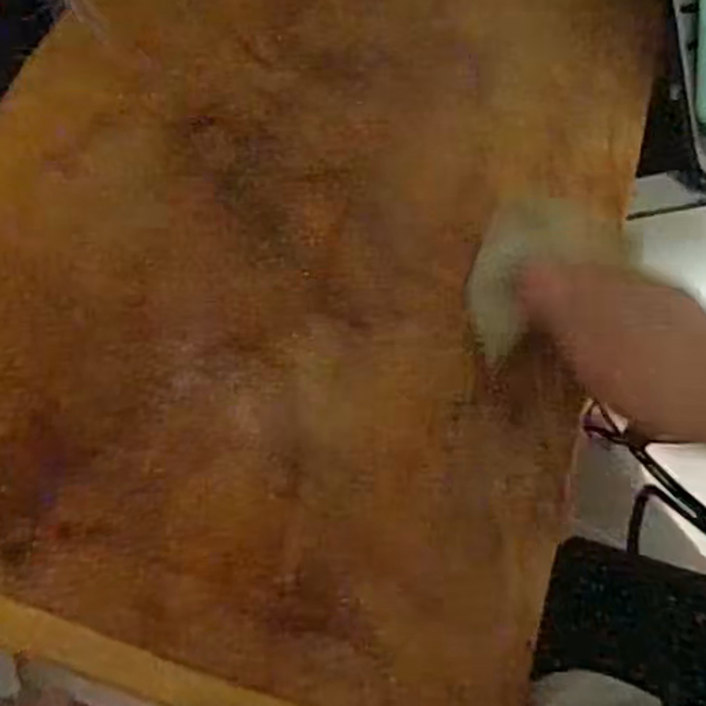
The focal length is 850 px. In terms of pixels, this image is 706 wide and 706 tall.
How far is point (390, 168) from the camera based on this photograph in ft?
1.623

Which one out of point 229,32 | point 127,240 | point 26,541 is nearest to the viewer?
point 26,541

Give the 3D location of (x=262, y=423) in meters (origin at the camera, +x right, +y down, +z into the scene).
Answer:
(-0.044, 0.032, 0.428)

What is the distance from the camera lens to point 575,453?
0.437 metres

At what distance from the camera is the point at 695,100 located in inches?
22.52

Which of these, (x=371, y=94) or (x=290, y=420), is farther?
(x=371, y=94)

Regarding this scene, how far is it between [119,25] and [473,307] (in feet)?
0.903

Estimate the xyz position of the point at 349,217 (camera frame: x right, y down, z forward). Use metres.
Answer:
(-0.002, -0.078, 0.476)

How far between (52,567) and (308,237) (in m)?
0.203

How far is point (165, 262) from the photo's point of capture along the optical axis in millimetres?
450

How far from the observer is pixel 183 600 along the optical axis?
40.6 centimetres

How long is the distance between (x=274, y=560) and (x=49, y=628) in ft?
0.326

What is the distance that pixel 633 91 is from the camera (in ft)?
1.725

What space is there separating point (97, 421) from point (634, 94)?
37.9 cm

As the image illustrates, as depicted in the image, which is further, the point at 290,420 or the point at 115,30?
the point at 115,30

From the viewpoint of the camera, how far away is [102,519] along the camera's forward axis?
0.412 metres

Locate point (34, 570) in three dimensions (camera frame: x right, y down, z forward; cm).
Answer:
(-14.1, 9.3, 39.9)

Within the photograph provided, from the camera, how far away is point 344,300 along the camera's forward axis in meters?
0.456

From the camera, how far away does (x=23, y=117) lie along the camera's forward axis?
1.569 ft

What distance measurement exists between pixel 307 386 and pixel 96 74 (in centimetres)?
22.8

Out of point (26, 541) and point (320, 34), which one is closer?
point (26, 541)

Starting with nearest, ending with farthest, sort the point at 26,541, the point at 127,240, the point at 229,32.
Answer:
the point at 26,541 → the point at 127,240 → the point at 229,32

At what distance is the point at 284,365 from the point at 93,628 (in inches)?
5.64
